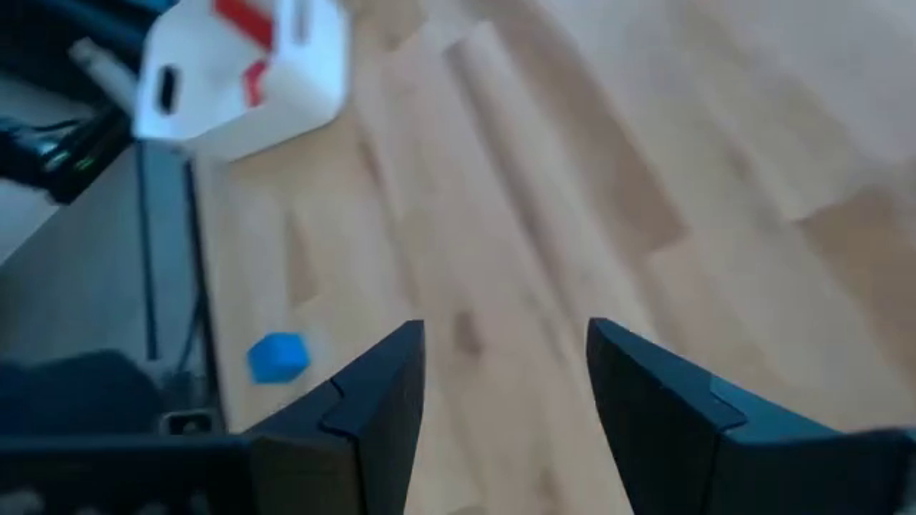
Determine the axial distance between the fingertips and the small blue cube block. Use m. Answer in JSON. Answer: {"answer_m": 0.213}
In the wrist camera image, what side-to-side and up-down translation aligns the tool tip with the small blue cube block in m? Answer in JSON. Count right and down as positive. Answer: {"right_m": -0.158, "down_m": 0.142}
